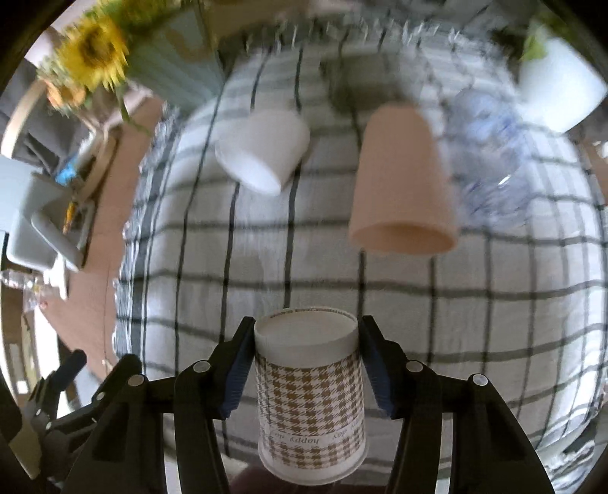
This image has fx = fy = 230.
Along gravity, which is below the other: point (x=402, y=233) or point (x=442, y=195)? point (x=402, y=233)
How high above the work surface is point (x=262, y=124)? 2.4 inches
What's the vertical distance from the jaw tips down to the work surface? 2.1 inches
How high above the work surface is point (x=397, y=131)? 2.3 inches
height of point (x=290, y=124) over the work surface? 1.9 inches
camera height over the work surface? 7.3 inches
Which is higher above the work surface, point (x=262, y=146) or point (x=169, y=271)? point (x=262, y=146)
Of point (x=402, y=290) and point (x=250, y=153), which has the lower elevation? point (x=402, y=290)
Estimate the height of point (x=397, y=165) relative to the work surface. 2.5 inches
